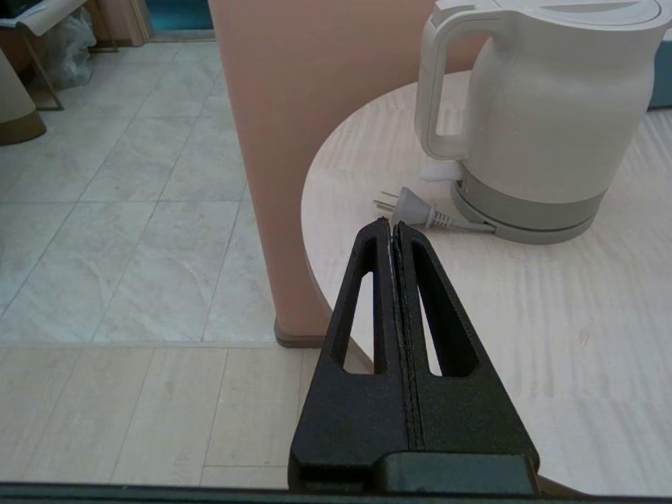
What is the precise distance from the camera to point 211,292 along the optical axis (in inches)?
53.53

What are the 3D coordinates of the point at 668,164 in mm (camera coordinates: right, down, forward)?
(373, -99, 498)

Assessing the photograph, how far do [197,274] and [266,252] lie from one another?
501 millimetres

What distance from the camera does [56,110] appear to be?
6.988ft

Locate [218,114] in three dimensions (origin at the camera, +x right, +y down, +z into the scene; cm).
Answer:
(-52.7, -61.9, 207.9)

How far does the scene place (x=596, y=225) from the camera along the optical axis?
43.3cm

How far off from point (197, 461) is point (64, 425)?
35.1 cm

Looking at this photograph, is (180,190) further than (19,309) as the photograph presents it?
Yes

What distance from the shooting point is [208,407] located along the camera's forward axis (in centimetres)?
111.7

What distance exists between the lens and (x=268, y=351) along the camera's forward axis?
121.8 cm

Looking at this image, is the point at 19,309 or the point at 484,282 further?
the point at 19,309

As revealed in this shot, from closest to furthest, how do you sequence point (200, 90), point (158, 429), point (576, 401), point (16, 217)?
point (576, 401) → point (158, 429) → point (16, 217) → point (200, 90)

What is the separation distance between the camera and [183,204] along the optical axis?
164.4 centimetres

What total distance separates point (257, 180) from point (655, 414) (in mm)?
708

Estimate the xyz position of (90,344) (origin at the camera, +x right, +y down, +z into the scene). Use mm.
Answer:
(-665, 250, 1257)

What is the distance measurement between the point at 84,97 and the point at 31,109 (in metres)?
0.31

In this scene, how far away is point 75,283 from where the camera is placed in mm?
1411

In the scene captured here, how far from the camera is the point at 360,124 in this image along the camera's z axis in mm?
560

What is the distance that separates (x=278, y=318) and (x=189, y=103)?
1.41 m

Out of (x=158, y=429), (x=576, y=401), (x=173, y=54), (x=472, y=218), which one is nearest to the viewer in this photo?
(x=576, y=401)

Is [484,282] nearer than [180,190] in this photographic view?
Yes

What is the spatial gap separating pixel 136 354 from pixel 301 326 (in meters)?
0.45

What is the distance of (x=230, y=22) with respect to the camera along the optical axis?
660 millimetres
